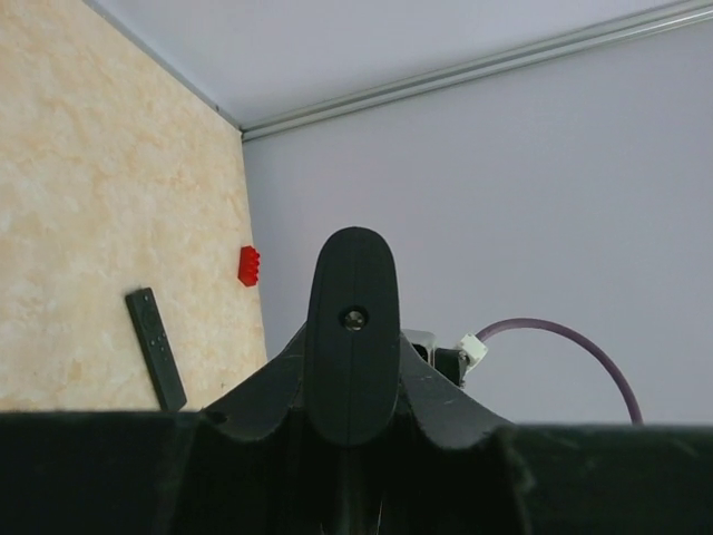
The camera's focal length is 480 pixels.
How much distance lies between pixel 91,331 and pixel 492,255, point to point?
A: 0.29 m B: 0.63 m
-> B
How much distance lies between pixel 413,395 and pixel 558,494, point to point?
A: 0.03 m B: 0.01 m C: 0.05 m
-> C
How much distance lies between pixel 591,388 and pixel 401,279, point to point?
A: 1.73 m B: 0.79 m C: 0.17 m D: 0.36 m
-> D
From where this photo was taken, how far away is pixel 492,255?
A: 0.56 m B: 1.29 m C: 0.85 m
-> C
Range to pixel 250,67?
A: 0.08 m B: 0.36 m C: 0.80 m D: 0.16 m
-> C
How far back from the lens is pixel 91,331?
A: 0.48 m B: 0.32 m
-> A
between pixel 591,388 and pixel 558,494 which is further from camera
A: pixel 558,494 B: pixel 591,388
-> B
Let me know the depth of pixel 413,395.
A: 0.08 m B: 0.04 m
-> A
